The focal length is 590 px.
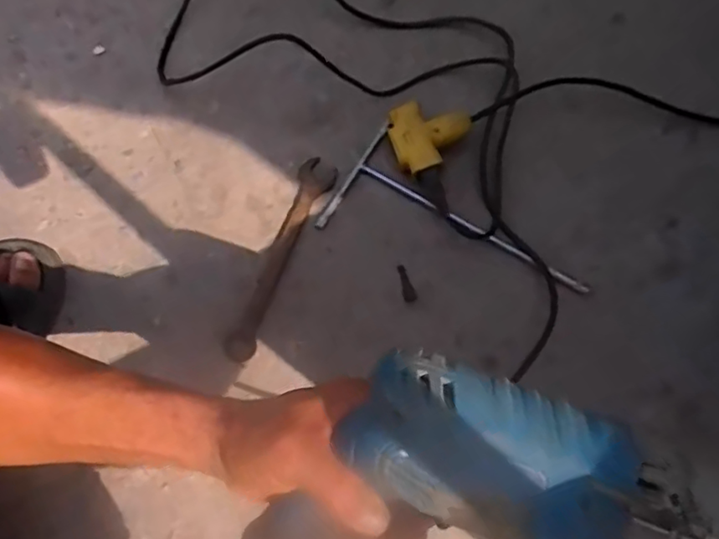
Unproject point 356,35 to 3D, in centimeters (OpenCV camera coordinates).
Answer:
(-0.7, -28.6, 74.6)

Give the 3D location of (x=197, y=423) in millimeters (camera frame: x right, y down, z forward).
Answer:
(-94, 89, 331)

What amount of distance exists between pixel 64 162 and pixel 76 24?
0.175 m

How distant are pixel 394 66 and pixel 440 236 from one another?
8.63 inches

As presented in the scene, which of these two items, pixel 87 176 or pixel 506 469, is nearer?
pixel 506 469

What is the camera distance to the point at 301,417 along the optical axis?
1.013 ft

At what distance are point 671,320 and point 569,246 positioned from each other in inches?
5.21

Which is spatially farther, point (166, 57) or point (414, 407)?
point (166, 57)

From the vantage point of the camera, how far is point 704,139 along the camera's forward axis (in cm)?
75.0

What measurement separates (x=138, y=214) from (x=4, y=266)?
15.3cm

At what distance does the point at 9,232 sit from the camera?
0.640 metres

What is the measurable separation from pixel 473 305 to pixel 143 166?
0.407 meters

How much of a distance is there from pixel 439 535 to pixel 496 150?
42.1 cm

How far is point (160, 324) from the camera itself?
24.60 inches

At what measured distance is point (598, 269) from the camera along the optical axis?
69.9cm

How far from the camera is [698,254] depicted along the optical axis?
2.347 feet

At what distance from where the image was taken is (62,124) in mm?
684

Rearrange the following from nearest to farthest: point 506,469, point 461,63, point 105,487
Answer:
point 506,469
point 105,487
point 461,63

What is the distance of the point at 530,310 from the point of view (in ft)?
2.157

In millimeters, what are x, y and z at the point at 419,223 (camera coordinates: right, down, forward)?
(66, -52, 690)

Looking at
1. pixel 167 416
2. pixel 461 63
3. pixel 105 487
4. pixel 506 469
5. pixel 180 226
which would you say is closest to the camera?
pixel 506 469

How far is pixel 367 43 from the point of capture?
29.32 inches
